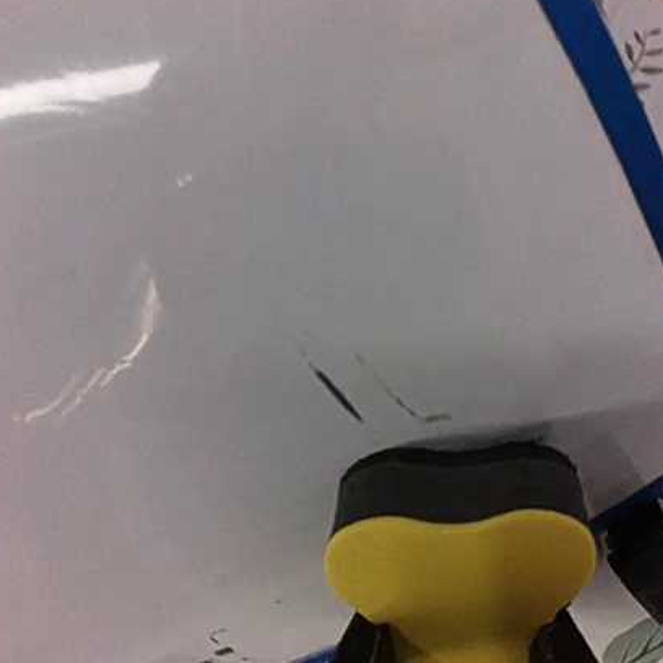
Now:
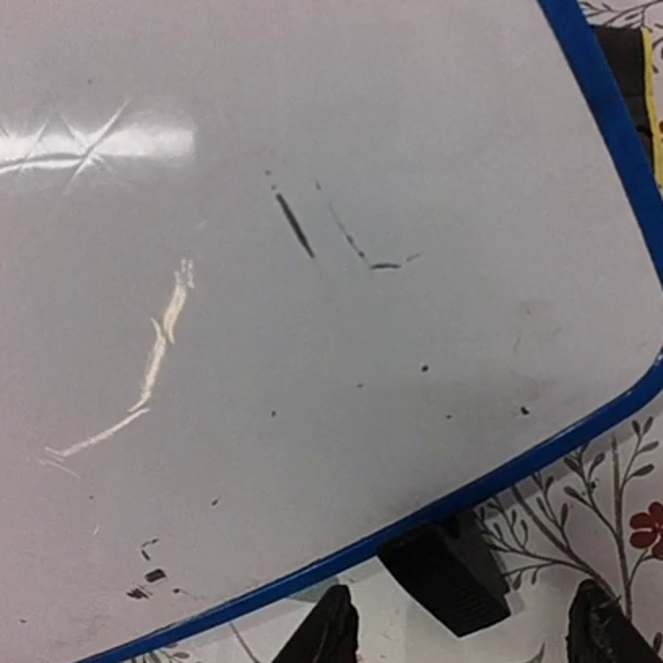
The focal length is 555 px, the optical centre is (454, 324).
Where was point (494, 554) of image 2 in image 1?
[662, 505]
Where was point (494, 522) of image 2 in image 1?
hidden
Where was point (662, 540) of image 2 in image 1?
out of view
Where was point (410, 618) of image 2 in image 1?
hidden
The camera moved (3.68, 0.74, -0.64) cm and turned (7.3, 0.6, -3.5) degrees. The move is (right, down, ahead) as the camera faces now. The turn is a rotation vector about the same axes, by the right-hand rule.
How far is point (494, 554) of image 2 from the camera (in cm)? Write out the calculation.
In image 1: (662, 505)
Lens distortion: too large to triangulate
Estimated depth ~ 12.6 cm
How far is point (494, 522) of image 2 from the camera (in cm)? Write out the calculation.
In image 1: hidden, so can't triangulate
Estimated depth ~ 12.9 cm
